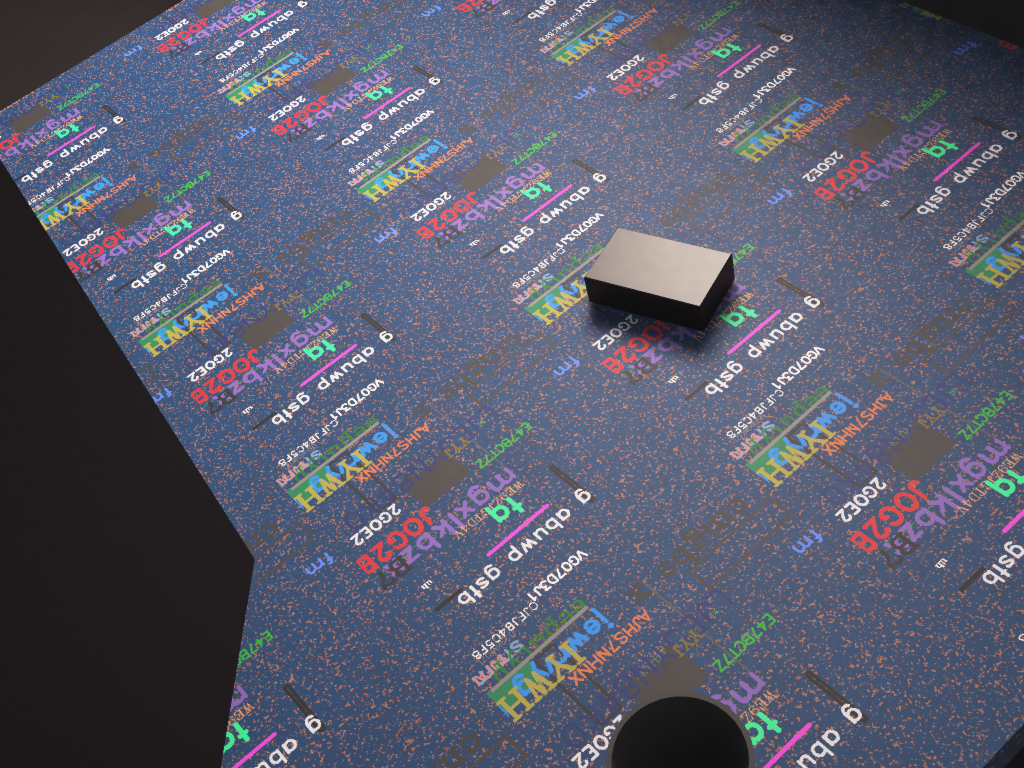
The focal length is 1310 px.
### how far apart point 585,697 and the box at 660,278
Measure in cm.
Looks like 32.9 centimetres.

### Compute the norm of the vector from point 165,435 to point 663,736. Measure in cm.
31.6 centimetres or so.

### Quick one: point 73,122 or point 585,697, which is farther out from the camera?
Point 73,122, by depth.

